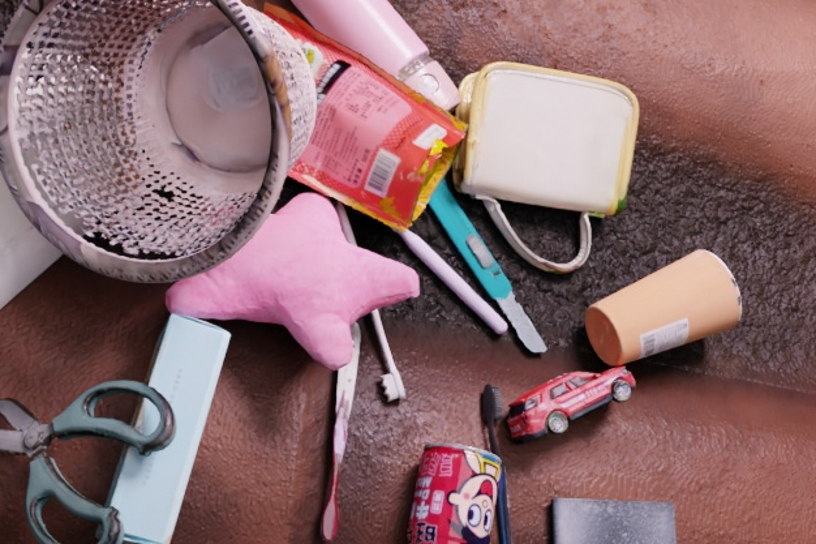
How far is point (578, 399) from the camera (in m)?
1.01
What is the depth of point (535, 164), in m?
1.06
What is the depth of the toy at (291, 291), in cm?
97.5
